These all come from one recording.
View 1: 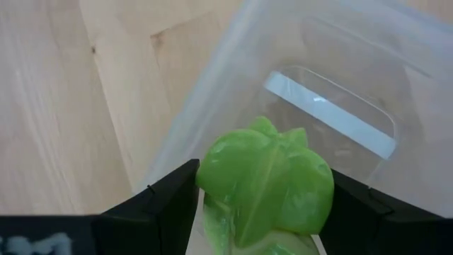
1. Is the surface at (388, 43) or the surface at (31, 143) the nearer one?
The surface at (388, 43).
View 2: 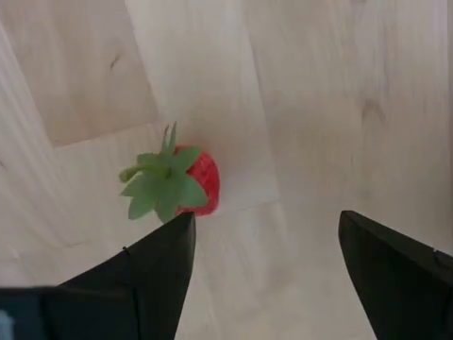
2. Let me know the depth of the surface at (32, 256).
14.6 cm.
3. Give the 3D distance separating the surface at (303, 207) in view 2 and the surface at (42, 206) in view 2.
12.4 cm.
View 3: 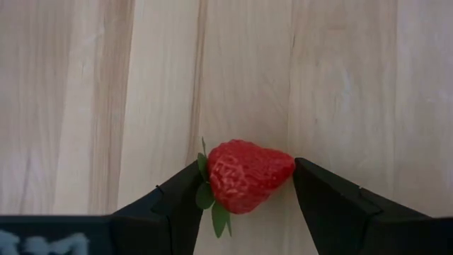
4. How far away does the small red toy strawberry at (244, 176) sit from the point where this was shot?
9.0 cm.
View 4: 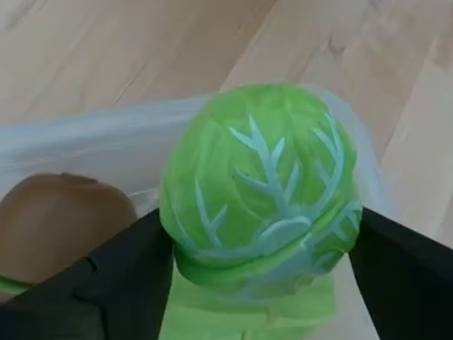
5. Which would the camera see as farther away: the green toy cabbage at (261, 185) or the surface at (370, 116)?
The surface at (370, 116).
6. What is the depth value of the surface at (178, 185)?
8.5 cm.
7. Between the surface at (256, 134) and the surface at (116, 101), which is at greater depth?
The surface at (116, 101).
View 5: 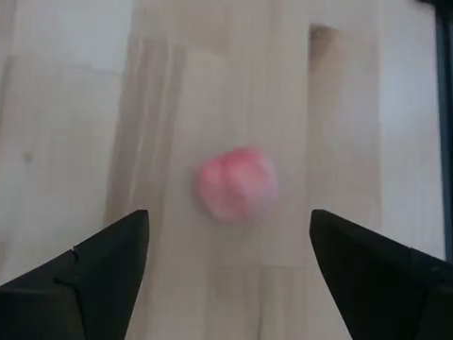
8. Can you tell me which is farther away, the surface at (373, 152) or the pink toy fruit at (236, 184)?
The surface at (373, 152).
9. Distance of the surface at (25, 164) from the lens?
11.9 cm.
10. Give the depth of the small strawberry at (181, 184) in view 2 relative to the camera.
11.3 cm.
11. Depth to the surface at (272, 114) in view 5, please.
16.1 cm.
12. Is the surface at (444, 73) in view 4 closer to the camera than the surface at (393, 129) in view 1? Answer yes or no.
No.
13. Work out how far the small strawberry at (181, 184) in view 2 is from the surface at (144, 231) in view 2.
5.0 cm.
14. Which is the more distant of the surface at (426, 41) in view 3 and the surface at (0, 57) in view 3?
The surface at (0, 57) in view 3.
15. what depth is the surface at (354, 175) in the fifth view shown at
17.0 cm.
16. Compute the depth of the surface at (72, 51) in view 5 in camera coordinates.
13.3 cm.
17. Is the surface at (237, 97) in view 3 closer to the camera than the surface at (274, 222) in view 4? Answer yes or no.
No.
